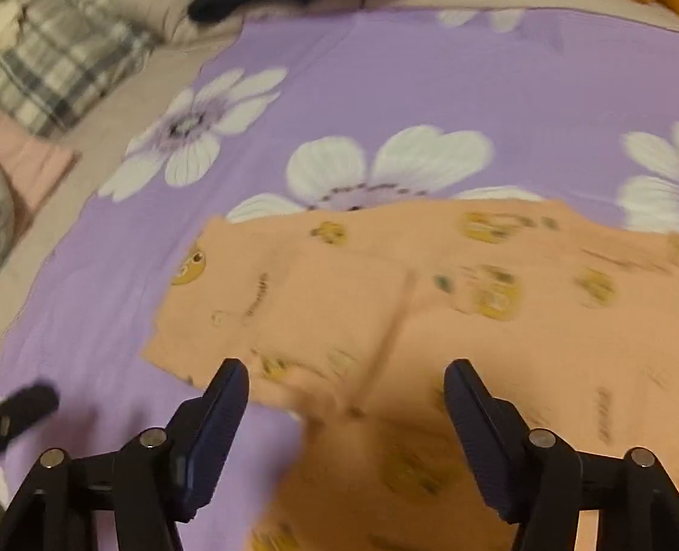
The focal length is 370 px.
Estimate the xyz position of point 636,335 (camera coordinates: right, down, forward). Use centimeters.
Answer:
(17.3, 3.6, 16.5)

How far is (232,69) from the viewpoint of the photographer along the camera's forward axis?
0.48 metres

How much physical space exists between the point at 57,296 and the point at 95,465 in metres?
0.30

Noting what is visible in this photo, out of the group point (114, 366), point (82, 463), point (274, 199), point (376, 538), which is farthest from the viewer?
point (274, 199)

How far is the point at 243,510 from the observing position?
163 millimetres

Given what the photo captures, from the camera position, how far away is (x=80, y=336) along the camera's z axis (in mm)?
250

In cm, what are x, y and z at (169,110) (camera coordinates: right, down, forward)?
(-23.7, -22.7, 44.3)

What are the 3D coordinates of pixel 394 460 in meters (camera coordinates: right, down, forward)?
(0.026, 0.090, 0.163)

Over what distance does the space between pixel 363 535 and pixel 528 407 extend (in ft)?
0.34

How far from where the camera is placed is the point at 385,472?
0.527ft

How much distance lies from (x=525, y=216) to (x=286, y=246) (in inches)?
6.48

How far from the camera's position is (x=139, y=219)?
1.032 feet

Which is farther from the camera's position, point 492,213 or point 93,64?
point 93,64

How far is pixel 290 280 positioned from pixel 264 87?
30.2 cm

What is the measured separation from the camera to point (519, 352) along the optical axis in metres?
0.18

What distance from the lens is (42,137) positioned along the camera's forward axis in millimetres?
483

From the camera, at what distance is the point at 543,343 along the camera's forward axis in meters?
0.18

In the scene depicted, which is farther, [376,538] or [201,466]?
[376,538]

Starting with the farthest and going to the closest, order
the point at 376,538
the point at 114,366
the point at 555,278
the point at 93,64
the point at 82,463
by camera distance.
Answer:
1. the point at 93,64
2. the point at 114,366
3. the point at 555,278
4. the point at 376,538
5. the point at 82,463

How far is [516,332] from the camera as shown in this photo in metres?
0.19

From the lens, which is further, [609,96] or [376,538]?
[609,96]

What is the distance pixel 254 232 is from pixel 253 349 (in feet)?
0.31

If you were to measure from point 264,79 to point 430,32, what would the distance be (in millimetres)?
230
